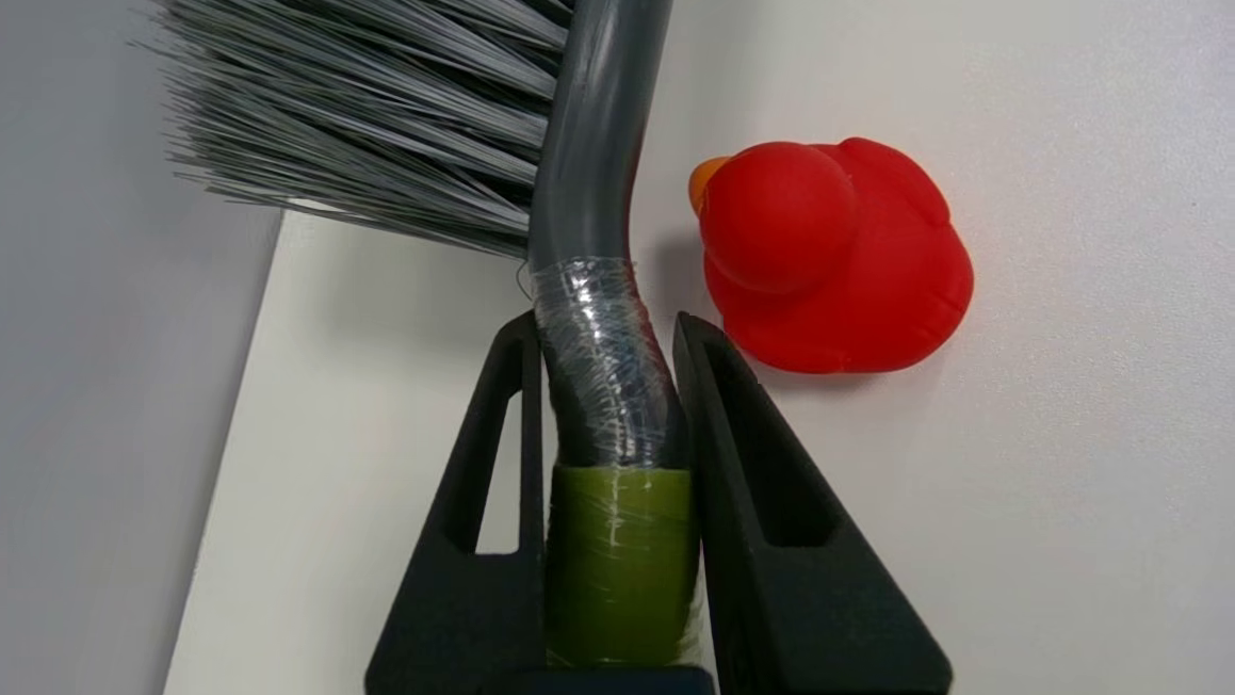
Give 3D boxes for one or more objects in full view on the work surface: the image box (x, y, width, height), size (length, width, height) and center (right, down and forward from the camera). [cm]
- red rubber duck: [689, 139, 284, 234]; [4.6, 4.4, 4.4]; [4.2, -1.6, 14.1] cm

